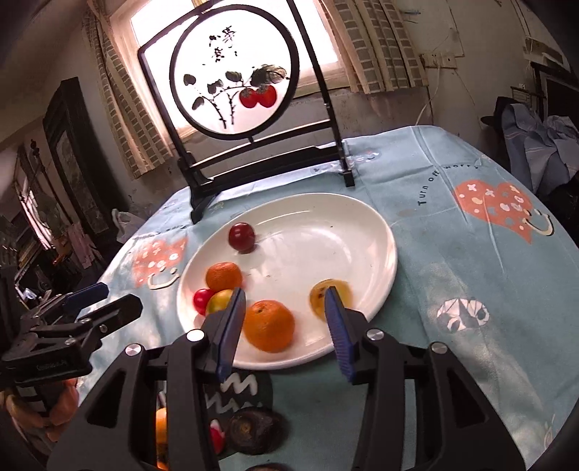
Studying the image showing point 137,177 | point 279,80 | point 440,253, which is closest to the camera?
point 440,253

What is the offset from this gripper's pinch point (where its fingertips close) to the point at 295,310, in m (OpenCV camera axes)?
(0.007, 0.037, 0.084)

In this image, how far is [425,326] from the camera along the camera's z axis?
0.477ft

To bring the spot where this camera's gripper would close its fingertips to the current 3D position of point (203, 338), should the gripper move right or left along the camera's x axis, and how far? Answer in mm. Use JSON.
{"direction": "left", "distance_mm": 32}

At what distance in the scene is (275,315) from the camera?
171 mm

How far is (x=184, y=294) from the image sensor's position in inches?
9.59

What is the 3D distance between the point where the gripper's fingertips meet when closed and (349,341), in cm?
5.9

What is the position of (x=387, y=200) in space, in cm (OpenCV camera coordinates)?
(14.4, -5.1, 29.5)

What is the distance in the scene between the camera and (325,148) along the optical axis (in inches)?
16.66

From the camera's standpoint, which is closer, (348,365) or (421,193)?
(348,365)

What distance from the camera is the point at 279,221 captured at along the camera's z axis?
1.094ft

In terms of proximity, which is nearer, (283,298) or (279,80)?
(283,298)

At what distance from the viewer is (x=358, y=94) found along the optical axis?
820 millimetres

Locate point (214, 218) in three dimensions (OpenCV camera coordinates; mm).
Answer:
(-146, -36, 430)

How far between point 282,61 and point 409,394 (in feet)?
1.533

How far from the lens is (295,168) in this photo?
45.0cm

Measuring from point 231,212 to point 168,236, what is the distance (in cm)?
16.8

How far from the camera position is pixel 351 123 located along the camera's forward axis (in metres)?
0.915

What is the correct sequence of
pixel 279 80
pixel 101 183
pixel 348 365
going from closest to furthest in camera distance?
pixel 348 365 < pixel 279 80 < pixel 101 183

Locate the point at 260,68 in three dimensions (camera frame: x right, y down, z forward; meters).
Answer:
(-0.048, -0.303, 0.317)

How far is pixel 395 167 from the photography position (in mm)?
360

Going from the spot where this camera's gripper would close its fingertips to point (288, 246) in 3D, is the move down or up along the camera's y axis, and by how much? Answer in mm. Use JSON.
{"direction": "up", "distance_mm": 23}

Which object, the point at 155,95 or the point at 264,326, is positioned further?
the point at 155,95

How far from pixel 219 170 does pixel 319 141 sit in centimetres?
55.2

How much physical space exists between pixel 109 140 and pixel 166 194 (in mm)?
632

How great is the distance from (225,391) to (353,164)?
444mm

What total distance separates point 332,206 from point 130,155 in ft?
3.700
